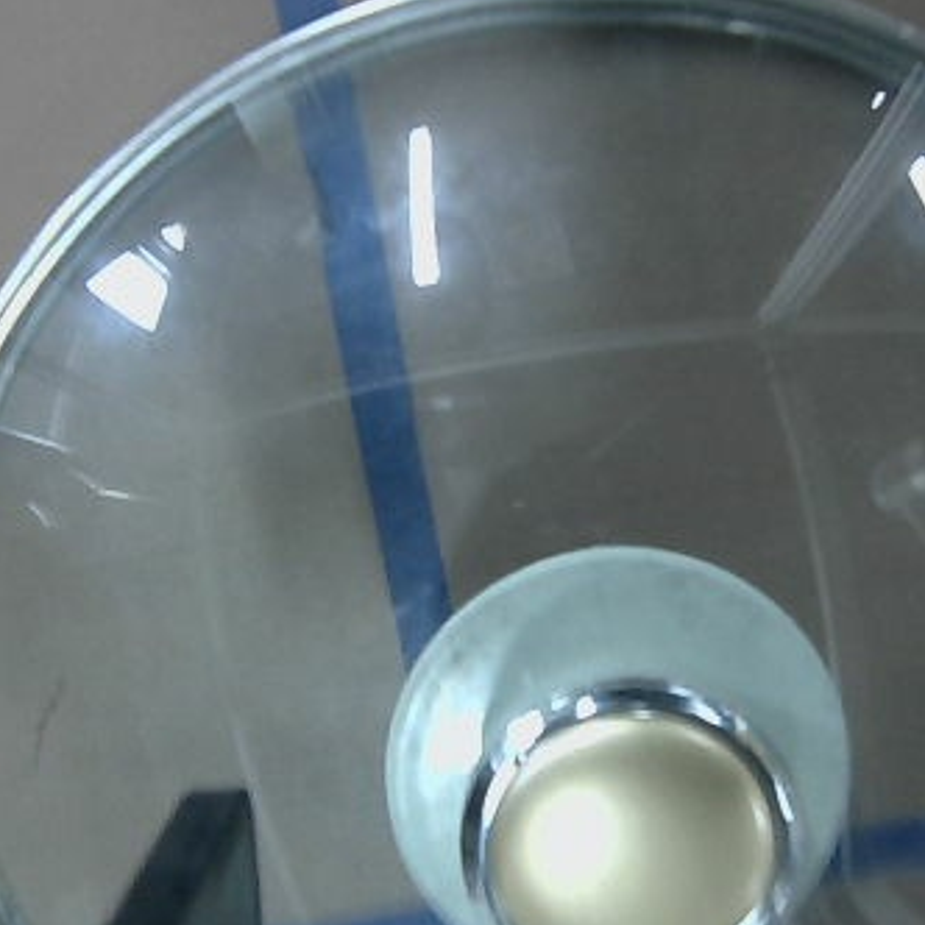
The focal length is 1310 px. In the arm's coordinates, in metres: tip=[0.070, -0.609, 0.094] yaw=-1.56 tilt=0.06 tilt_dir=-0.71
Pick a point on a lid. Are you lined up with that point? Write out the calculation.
Lid: at (675, 327)
Going straight down, the gripper lands at: (642, 803)
Gap right in the image ≈ 0.012 m
Gap up in the image ≈ 0.057 m
Image right, in the arm's axes = (cos(yaw), sin(yaw)) = (cos(-1.56), sin(-1.56)) = (0.011, -1.000)
Image up, in the arm's axes = (-sin(yaw), cos(yaw)) = (1.000, 0.011)
Move = gap right * image right + gap up * image up = 0.012 * (0.011, -1.000) + 0.057 * (1.000, 0.011) = (0.057, -0.011) m
Goal = tip + move = (0.070, -0.609) + (0.057, -0.011) = (0.127, -0.620) m
Distance to move = sqrt(0.057^2 + (-0.011)^2) = 0.058 m
Lined up (within 0.02 m)? 0.058 >= 0.02, so no
